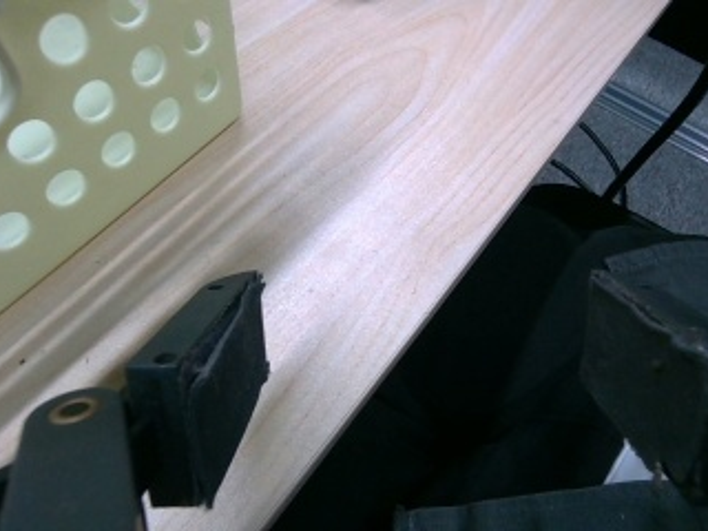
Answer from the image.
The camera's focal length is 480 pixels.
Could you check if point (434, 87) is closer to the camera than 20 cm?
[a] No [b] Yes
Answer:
b
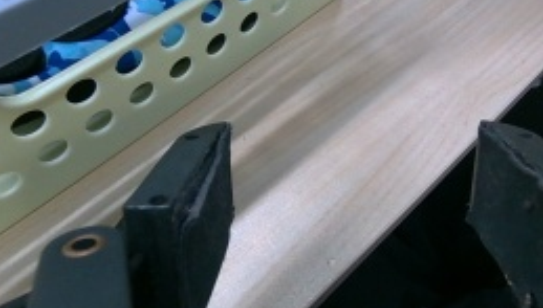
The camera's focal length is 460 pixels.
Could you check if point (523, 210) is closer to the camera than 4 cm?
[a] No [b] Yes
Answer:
a
